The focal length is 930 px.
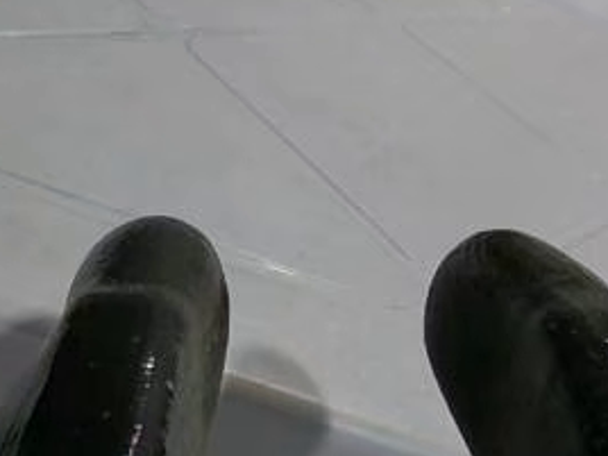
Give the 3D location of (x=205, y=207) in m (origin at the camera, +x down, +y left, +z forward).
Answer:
(-0.004, 0.019, 0.178)

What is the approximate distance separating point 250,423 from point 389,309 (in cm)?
4.4

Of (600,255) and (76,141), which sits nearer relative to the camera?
(76,141)

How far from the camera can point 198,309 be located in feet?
0.275

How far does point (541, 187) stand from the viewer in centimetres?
25.7

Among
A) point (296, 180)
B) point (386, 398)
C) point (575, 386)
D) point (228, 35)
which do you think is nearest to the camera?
point (575, 386)

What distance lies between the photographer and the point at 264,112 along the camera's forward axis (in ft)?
0.745

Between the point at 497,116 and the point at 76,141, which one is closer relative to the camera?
the point at 76,141

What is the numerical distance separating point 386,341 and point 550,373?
0.087m

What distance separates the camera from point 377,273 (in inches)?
7.18

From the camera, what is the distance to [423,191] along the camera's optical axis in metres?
0.224

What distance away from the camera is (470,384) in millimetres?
95

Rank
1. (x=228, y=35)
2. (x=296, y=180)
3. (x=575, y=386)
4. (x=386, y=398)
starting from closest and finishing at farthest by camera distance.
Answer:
(x=575, y=386), (x=386, y=398), (x=296, y=180), (x=228, y=35)

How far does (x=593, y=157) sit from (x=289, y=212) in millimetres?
142

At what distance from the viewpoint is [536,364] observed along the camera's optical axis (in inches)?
3.13

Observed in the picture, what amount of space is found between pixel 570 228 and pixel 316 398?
122 millimetres

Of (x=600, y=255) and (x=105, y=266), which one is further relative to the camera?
(x=600, y=255)

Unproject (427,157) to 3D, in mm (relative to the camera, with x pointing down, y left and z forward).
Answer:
(-19, -32, 242)

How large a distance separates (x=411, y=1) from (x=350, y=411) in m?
0.266

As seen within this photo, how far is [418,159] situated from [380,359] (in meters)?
0.092

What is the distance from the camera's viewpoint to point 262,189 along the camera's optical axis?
0.193 metres

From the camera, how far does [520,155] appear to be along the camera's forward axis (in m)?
0.271

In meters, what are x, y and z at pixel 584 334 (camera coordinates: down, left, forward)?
(0.009, -0.023, 0.076)
